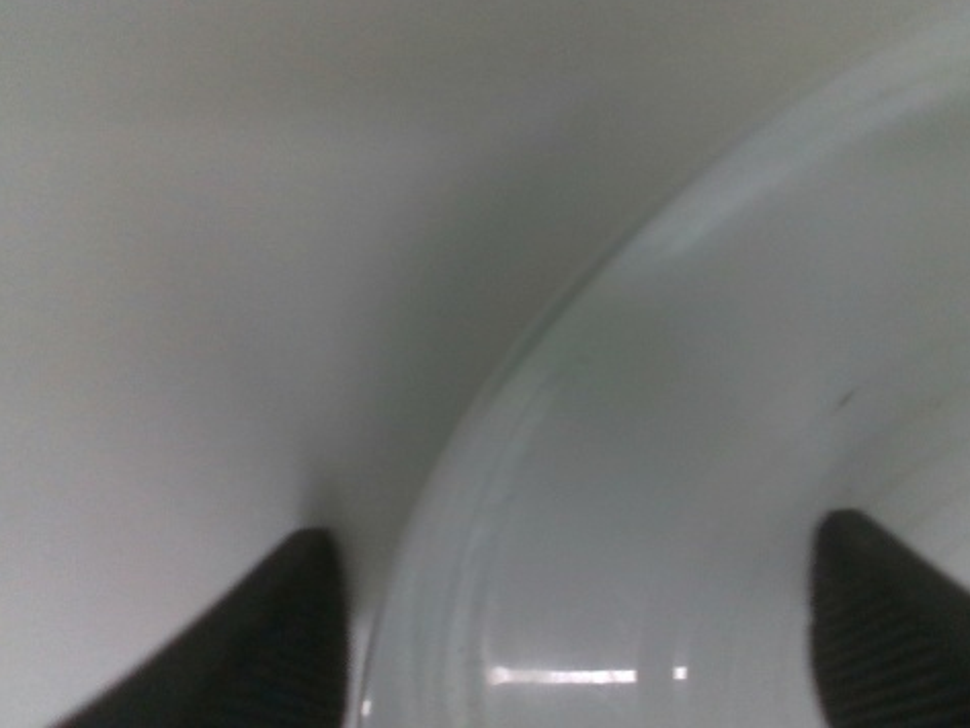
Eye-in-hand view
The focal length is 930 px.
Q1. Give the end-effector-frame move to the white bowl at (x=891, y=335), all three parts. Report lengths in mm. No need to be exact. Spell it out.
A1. Forty millimetres right, twenty-eight millimetres up, sixteen millimetres forward.

